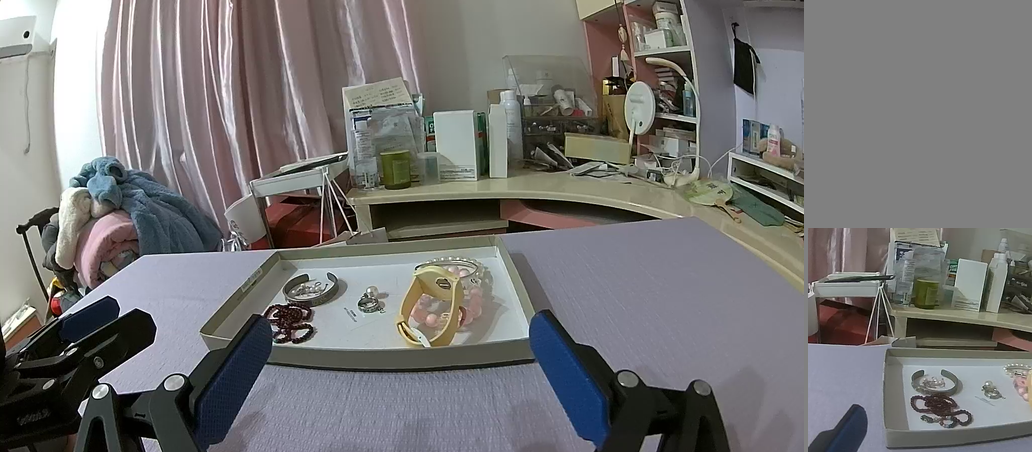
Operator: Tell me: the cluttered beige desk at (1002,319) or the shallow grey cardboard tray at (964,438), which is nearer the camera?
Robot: That's the shallow grey cardboard tray.
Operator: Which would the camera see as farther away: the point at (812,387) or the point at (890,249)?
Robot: It's the point at (890,249).
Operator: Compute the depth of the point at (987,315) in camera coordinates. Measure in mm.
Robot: I'd say 824 mm.
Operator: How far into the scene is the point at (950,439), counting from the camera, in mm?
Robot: Its depth is about 215 mm.
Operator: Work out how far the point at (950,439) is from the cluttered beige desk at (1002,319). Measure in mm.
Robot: approx 670 mm
